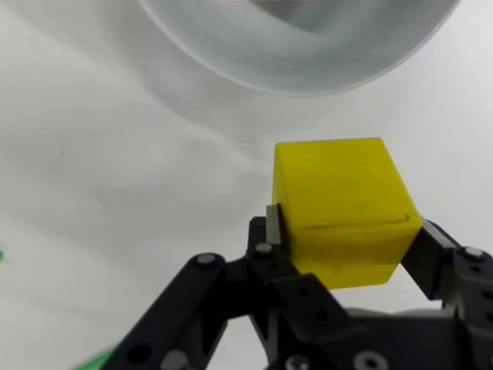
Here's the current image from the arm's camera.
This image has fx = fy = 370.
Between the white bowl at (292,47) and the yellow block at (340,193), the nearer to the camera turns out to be the yellow block.
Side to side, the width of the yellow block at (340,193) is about 2.0 inches.
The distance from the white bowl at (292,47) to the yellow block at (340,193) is 4.2 inches.
